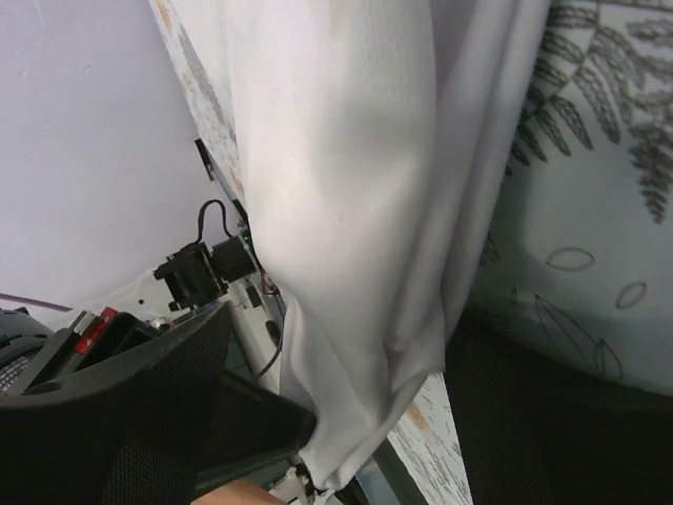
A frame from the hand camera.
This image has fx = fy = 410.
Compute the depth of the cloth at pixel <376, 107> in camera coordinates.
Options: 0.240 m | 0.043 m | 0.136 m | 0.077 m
0.077 m
